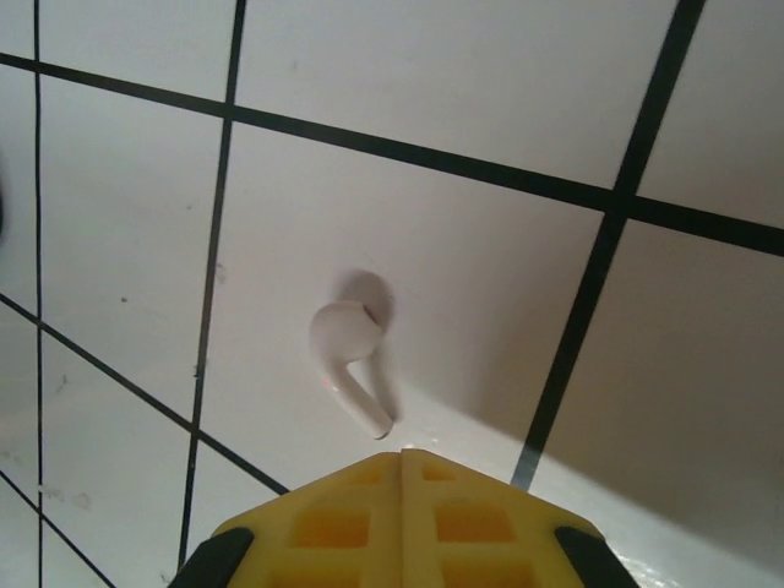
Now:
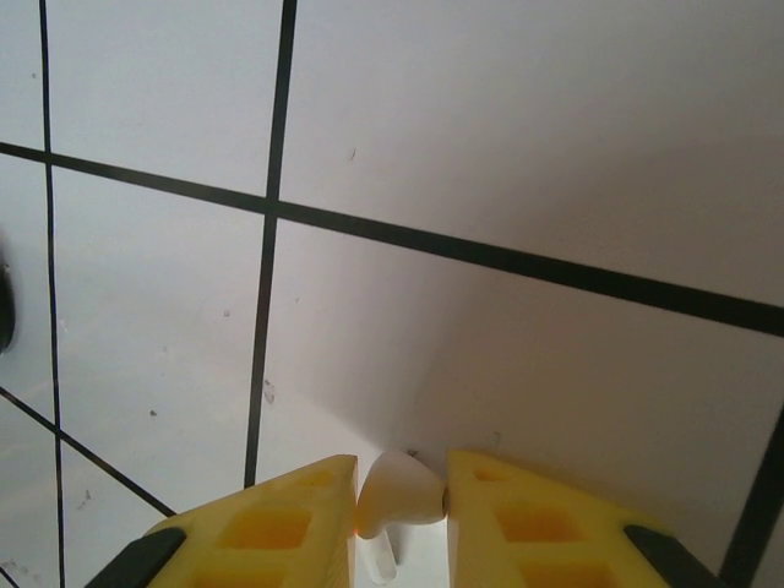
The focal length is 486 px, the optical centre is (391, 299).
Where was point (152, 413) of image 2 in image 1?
[123, 299]
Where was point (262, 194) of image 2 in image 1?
[221, 99]
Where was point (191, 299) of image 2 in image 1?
[159, 195]
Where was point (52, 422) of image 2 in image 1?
[34, 314]
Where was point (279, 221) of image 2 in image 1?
[234, 123]
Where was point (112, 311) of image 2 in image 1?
[91, 209]
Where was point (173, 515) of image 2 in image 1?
[138, 390]
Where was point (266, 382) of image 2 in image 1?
[219, 266]
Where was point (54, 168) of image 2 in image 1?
[42, 76]
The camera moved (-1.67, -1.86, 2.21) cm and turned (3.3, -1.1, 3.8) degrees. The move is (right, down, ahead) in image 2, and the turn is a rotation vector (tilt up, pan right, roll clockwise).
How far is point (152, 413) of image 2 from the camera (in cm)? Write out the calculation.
Match in image 1: (123, 299)
Lens distortion: small
Without the rotation = (123, 299) rotated by (-3.3, 1.1, -3.8) degrees = (136, 344)
Shift in y = 344 - 413 = -69 px
Pixels from centre = 344 - 299 = 45 px
Depth = (focal length · move down - pixels from centre · move ahead) / shift = (486 · (-1.86) - 45 · 2.21) / (-69) = (-903.96 - 99.45) / (-69) = -1003.41 / (-69) = 14.5 cm
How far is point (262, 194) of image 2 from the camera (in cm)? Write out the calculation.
Match in image 1: (221, 99)
Lens distortion: small
Without the rotation = (221, 99) rotated by (-3.3, 1.1, -3.8) degrees = (223, 143)
Shift in y = 143 - 194 = -51 px
Pixels from centre = 143 - 299 = -156 px
Depth = (focal length · move down - pixels from centre · move ahead) / shift = (486 · (-1.86) - (-156) · 2.21) / (-51) = (-903.96 - (-344.76)) / (-51) = -559.2 / (-51) = 11.0 cm
